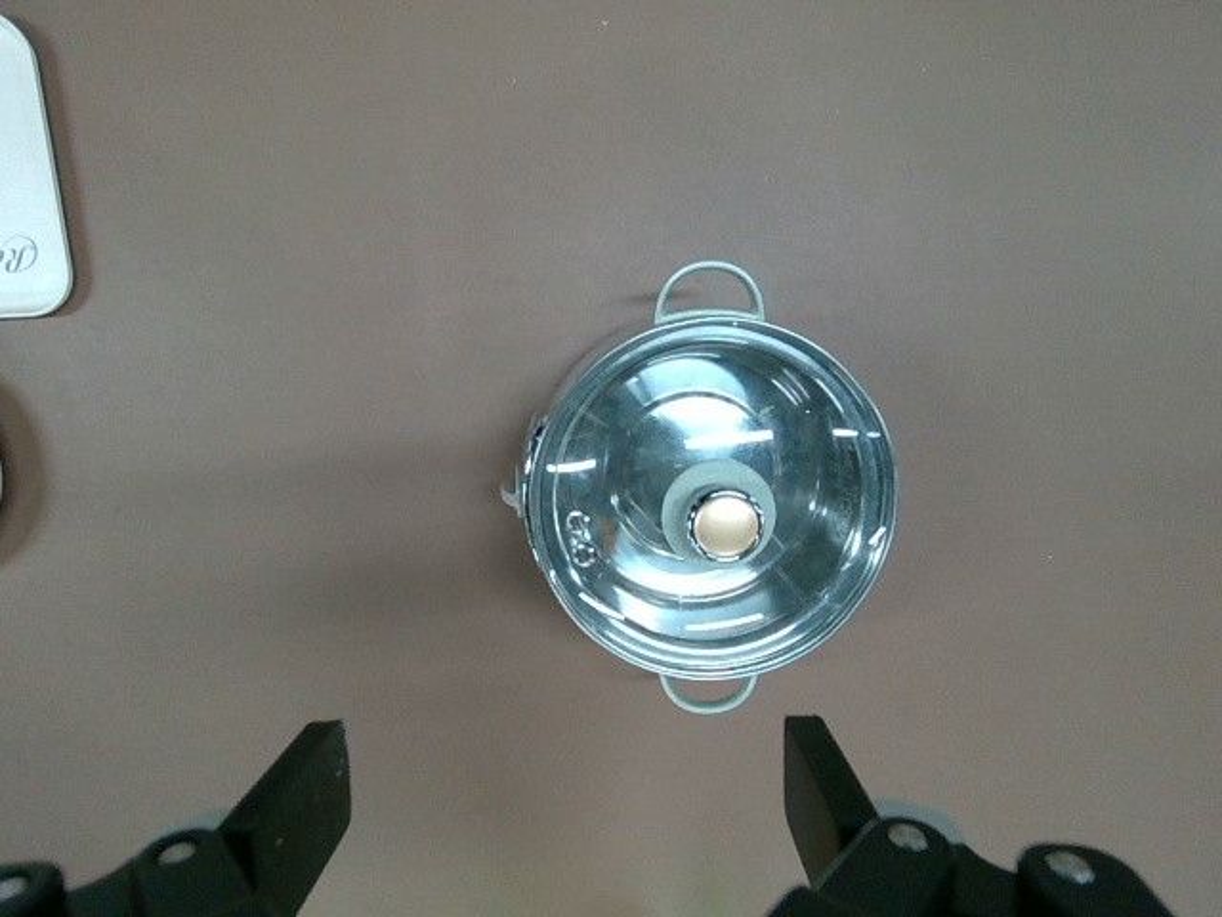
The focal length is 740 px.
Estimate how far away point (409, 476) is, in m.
0.606
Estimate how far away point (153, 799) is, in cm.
64.5
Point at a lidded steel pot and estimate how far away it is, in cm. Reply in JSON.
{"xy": [709, 509], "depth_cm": 43.1}
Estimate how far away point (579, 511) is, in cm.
52.3
